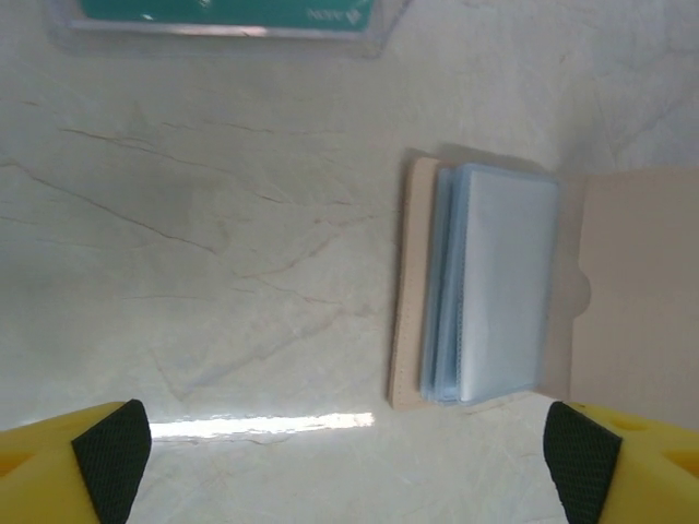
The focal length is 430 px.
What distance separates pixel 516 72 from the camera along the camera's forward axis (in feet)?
0.615

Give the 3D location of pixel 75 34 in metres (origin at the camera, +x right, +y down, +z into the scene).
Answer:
(-0.076, -0.065, 0.120)

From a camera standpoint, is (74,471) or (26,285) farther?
(26,285)

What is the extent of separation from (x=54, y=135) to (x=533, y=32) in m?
0.192

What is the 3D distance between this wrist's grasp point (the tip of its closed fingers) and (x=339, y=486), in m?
0.100

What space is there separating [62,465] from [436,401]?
143 millimetres

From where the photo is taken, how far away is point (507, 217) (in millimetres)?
186

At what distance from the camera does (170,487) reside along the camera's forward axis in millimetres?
147

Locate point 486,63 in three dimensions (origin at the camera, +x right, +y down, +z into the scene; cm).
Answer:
(6.1, -8.5, 18.0)

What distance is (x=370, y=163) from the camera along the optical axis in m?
0.164

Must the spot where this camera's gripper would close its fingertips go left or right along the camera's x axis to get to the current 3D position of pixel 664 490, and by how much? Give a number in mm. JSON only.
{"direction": "right", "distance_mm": 45}

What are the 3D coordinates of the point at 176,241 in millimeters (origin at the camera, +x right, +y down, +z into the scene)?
(-54, -7, 138)

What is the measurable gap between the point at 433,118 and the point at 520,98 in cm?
4.9

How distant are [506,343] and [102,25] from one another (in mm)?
190

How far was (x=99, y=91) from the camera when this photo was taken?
4.90 inches

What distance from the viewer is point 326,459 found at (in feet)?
0.563

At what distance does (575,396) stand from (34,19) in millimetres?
252

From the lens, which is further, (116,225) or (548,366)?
(548,366)

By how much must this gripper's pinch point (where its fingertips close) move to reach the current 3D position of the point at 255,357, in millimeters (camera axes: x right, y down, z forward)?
(-32, -1, 61)

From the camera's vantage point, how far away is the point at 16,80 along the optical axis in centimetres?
11.6

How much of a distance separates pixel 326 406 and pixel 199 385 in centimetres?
5.0

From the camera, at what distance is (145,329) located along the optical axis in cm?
13.8

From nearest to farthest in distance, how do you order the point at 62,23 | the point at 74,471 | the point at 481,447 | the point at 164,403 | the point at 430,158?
the point at 74,471 → the point at 62,23 → the point at 164,403 → the point at 430,158 → the point at 481,447

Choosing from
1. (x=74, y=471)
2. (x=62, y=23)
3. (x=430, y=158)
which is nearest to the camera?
(x=74, y=471)

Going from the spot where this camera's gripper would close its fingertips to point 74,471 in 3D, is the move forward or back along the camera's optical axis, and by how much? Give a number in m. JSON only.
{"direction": "back", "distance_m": 0.023}

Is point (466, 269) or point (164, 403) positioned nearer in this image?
point (164, 403)

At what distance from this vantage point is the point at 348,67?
0.155 metres
